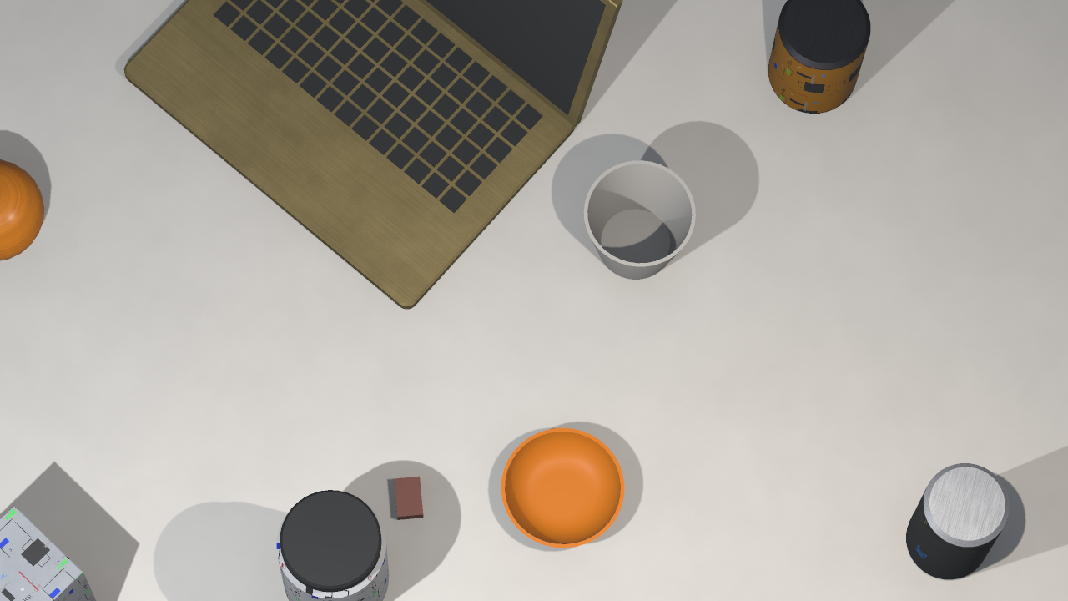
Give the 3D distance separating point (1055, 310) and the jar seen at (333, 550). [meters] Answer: 0.64 meters
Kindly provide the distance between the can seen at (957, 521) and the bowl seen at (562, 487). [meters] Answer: 0.33 meters
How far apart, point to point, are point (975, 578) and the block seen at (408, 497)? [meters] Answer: 0.45 meters
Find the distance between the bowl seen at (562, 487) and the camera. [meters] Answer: 2.88 meters
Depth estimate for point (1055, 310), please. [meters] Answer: 2.94 meters
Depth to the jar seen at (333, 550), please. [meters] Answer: 2.73 meters
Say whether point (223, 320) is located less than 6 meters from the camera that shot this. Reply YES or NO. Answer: YES
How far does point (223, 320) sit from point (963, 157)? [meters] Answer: 0.62 meters
